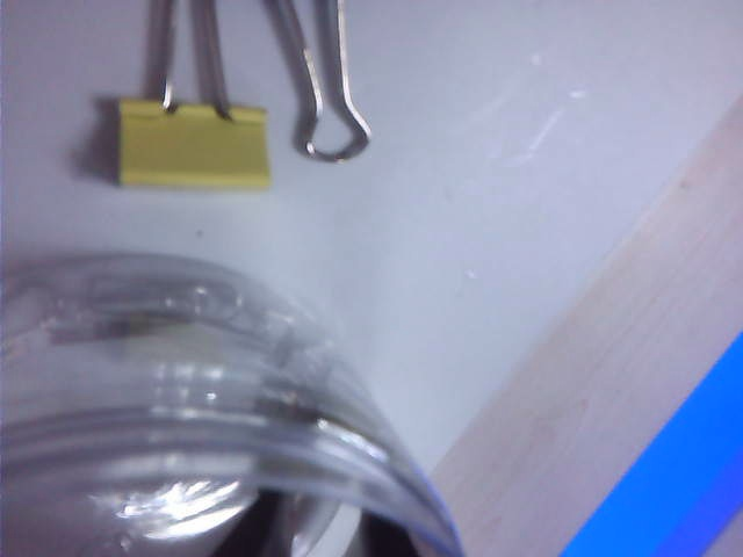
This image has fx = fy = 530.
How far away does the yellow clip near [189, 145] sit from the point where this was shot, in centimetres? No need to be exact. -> 10
